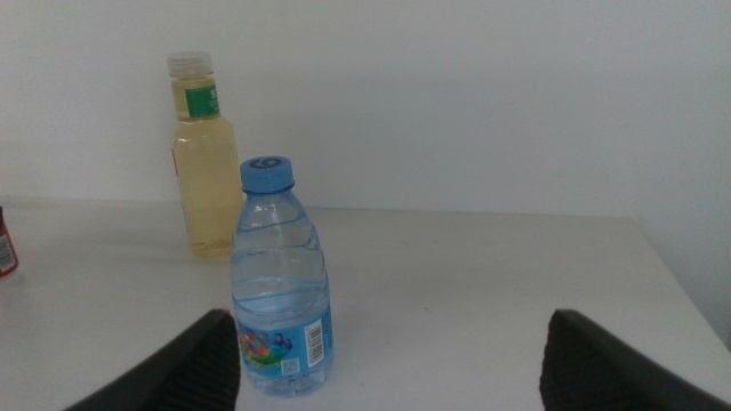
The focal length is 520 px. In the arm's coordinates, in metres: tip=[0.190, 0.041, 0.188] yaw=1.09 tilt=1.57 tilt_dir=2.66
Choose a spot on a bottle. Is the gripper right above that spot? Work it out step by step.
Bottle: pixel (278, 258)
Spot straight below the gripper: below the image
Error right in the image ≈ -0.064 m
Error up in the image ≈ 0.187 m
Image right, in the arm's axes = (cos(yaw), sin(yaw)) = (cos(1.09), sin(1.09)) = (0.462, 0.887)
Image up, in the arm's axes = (-sin(yaw), cos(yaw)) = (-0.887, 0.462)
Move = error right × image right + error up × image up = -0.064 × (0.462, 0.887) + 0.187 × (-0.887, 0.462) = (-0.195, 0.030) m
New position = tip + move = (0.190, 0.041) + (-0.195, 0.030) = (-0.005, 0.071) m
Distance to move = √((-0.195)² + 0.030²) = 0.197 m
Lined up (within 0.02 m)? 0.197 ≥ 0.02, so no
